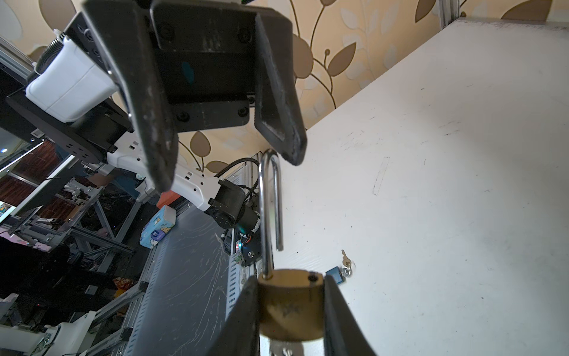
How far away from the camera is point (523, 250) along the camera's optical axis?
242mm

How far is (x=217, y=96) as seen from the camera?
0.138 m

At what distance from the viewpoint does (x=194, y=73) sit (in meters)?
0.124

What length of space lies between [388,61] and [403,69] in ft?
0.397

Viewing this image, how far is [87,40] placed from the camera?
19.4cm

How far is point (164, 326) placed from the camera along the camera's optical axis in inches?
20.26

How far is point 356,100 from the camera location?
61.7cm

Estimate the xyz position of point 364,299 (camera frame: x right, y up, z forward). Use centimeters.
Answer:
(11.2, -18.1, 30.7)

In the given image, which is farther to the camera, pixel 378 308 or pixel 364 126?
pixel 364 126

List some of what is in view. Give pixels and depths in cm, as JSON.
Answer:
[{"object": "brass padlock", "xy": [290, 305], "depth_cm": 8.4}]

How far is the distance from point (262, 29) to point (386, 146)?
412 mm

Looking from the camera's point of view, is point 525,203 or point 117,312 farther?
point 117,312

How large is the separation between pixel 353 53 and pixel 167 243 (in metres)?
0.917

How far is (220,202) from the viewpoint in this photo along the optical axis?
0.442 meters

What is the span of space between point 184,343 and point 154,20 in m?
0.578

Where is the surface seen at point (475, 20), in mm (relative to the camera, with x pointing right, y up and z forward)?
(486, 379, 528)

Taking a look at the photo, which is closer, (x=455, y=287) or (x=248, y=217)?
(x=455, y=287)

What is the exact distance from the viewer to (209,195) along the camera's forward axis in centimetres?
43.1
